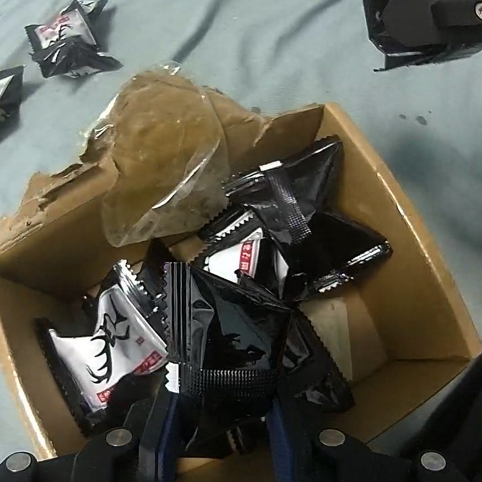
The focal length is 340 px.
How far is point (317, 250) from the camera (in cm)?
14.2
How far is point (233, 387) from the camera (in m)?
0.097
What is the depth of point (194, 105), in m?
0.123
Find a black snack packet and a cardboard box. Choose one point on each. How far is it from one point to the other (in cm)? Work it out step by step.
Black snack packet: pixel (225, 330), depth ≈ 10.1 cm
Cardboard box: pixel (412, 332), depth ≈ 14.6 cm
Gap in the image plane ≈ 9.1 cm
Depth gap = 14.6 − 10.1 = 4.5 cm
Total distance = √(gap in the image plane² + depth gap²) = √(9.1² + 4.5²) = 10.2 cm
